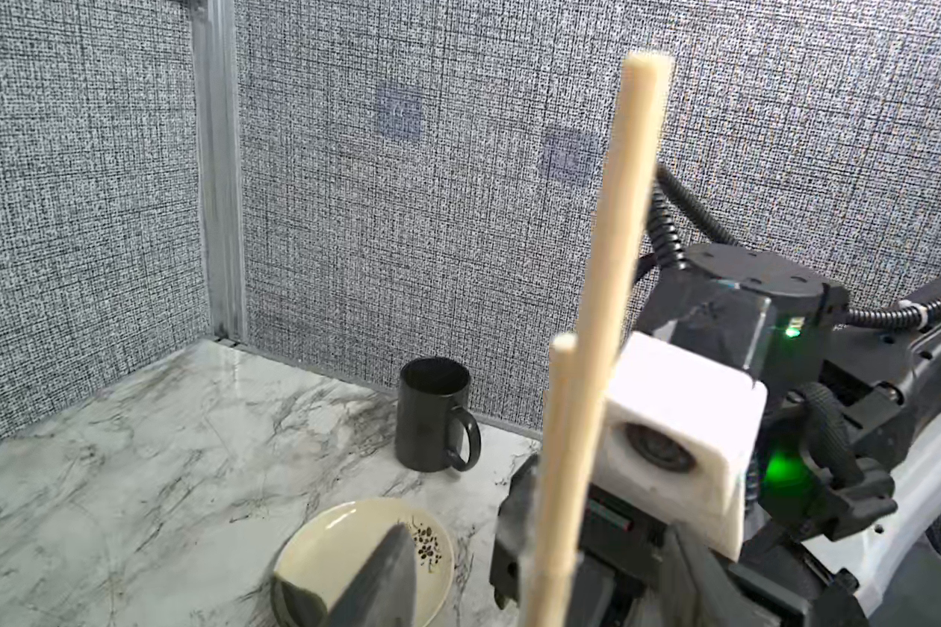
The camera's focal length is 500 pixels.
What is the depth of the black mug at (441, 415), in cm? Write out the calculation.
Physical size ~ 8.2 cm
Opposite edges: (396, 415), (470, 415)
Size in pixels = 470 - 396 = 74 px
Depth = focal length * physical size / size in pixels = 500 * 8.2 / 74 = 55.4 cm
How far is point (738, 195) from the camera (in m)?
0.592
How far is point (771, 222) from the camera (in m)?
0.590
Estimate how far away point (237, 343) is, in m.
0.778
